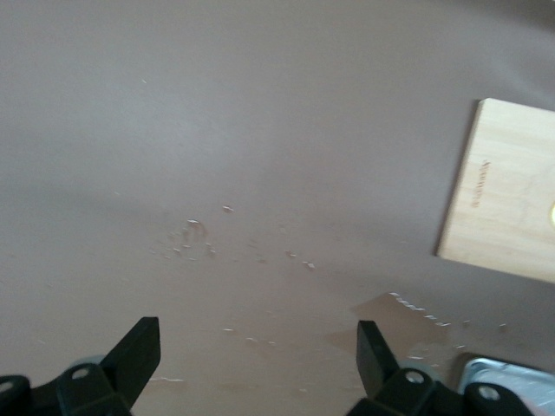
### Find the distance between the surface at x=414, y=159 and the surface at x=335, y=204. Use millimeters. Format: JSON
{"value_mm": 135}

### From the surface at x=447, y=48, how far is the surface at x=167, y=385? Use millimeters. Format: JSON
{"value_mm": 682}

### depth of the surface at x=270, y=139
Use millimeters. Format: JSON
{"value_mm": 505}

### What's the distance from my viewpoint to the surface at x=52, y=363? Use millimeters. Format: JSON
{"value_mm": 559}

